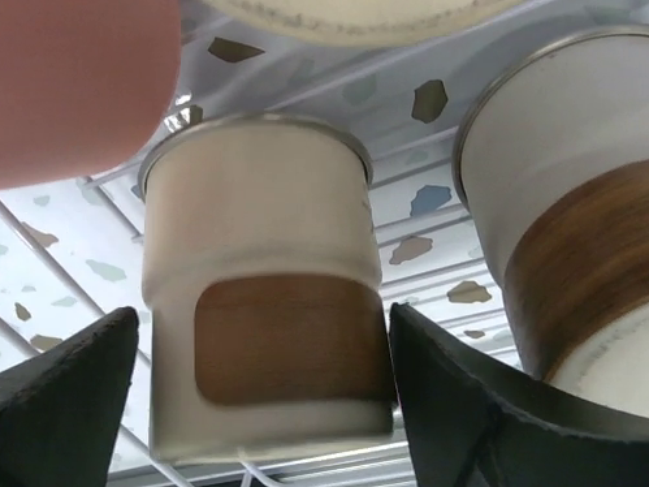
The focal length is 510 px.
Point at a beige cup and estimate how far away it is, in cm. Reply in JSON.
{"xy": [272, 367], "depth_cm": 11.1}
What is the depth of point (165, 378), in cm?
12.1
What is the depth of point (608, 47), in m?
0.13
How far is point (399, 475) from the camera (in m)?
0.33
